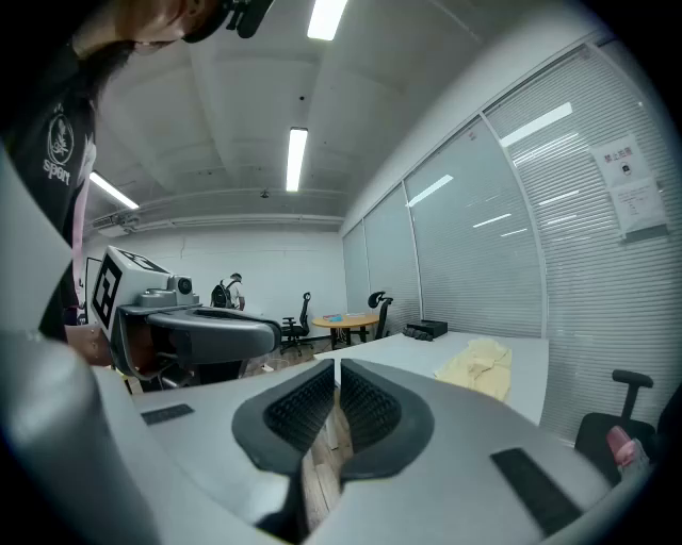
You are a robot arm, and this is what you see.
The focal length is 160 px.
What's the depth to the pants at pixel column 478, row 365, in feet?
1.6 ft
What's the depth to pixel column 203, row 200, in feet?
9.1 ft
What's the depth to pixel column 192, row 264, in feet?
9.0 ft
What's the depth to pixel column 280, row 166, in feet?
8.9 ft
What's the depth to pixel column 434, row 247, in feet?
4.5 ft
What's the depth to pixel column 296, row 283, in feet?
10.9 ft
Along the viewing direction, how far away is pixel column 382, row 347, in feet?
3.1 ft
